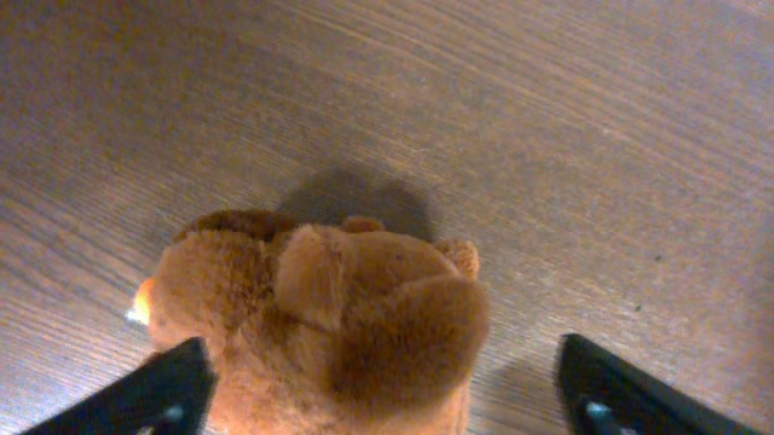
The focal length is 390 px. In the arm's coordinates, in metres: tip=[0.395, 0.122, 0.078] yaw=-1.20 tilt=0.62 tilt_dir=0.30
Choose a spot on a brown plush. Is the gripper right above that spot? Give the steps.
Brown plush: pixel (336, 312)
Going straight down, the gripper lands at: (383, 351)
Error right in the image ≈ -0.012 m
Error up in the image ≈ 0.010 m
Image right, in the arm's axes = (cos(yaw), sin(yaw)) = (cos(-1.20), sin(-1.20)) = (0.362, -0.932)
Image up, in the arm's axes = (-sin(yaw), cos(yaw)) = (0.932, 0.362)
Move = error right × image right + error up × image up = -0.012 × (0.362, -0.932) + 0.010 × (0.932, 0.362) = (0.005, 0.015) m
Goal = tip + move = (0.395, 0.122) + (0.005, 0.015) = (0.400, 0.137) m
Distance to move = √(0.005² + 0.015²) = 0.016 m
Lined up (within 0.02 m)? 0.016 < 0.02, so yes
